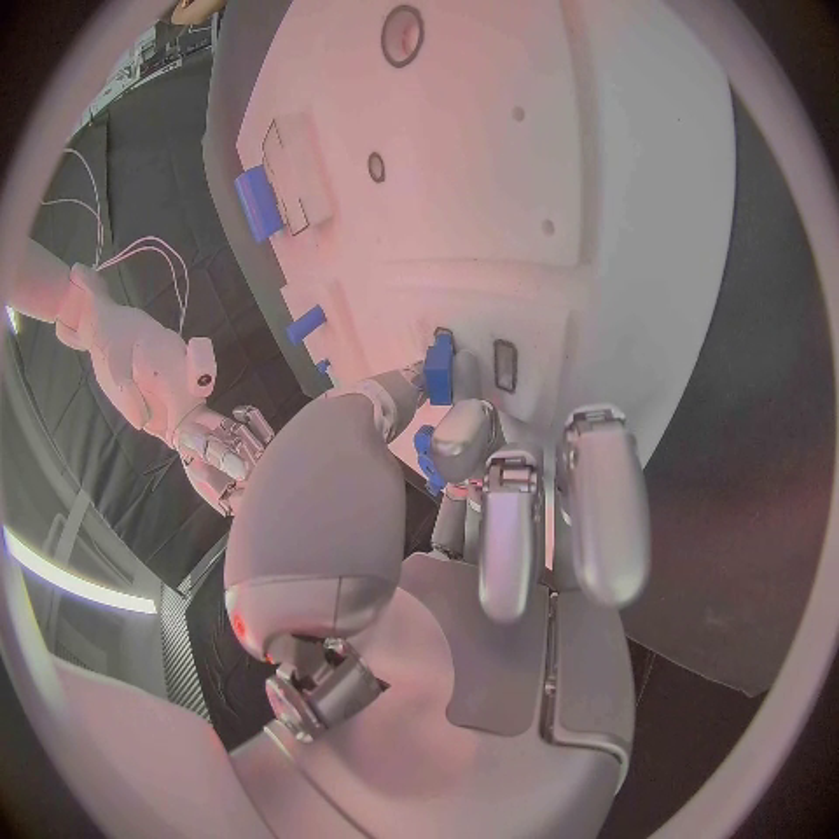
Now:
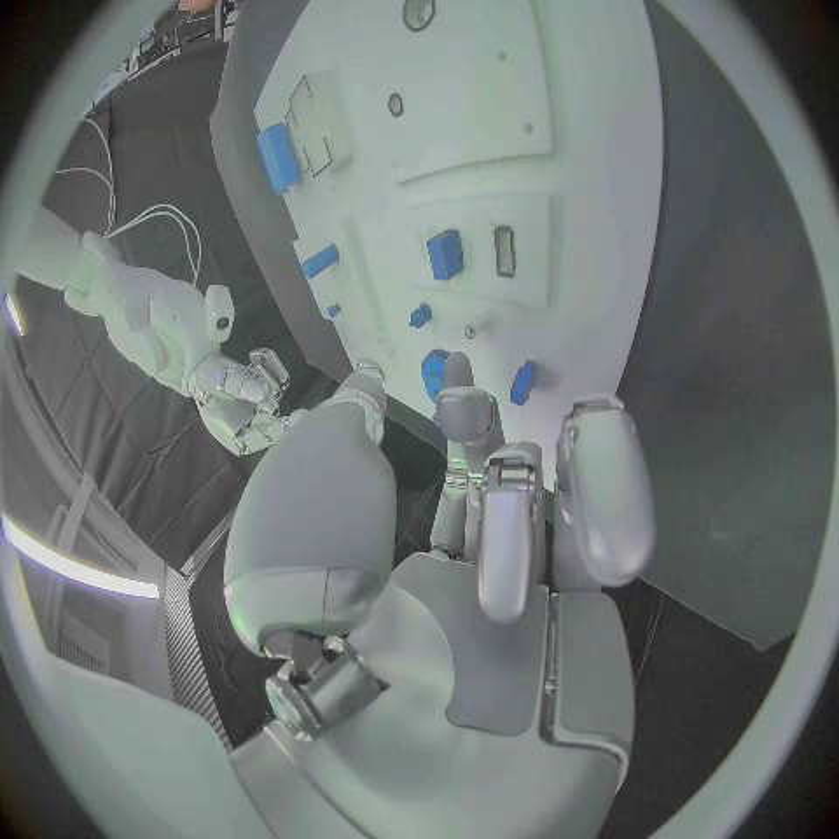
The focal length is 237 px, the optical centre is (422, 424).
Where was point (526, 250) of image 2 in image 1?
[531, 372]
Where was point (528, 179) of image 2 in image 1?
[541, 288]
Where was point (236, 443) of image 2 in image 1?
[222, 505]
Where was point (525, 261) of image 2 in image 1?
[528, 381]
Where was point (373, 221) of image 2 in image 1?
[359, 292]
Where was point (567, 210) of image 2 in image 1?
[585, 334]
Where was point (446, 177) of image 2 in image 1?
[439, 265]
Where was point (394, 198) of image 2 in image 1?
[380, 274]
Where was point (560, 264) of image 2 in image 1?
[569, 388]
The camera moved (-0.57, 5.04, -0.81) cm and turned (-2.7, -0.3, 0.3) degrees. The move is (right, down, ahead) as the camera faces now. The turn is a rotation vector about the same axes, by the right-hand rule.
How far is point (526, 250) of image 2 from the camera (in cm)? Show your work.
Same point in image 1: (531, 372)
Lens distortion: too large to triangulate
Depth: about 10.7 cm
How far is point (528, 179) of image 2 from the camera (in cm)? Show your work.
Same point in image 1: (541, 288)
Lens distortion: too large to triangulate
Depth: about 8.7 cm
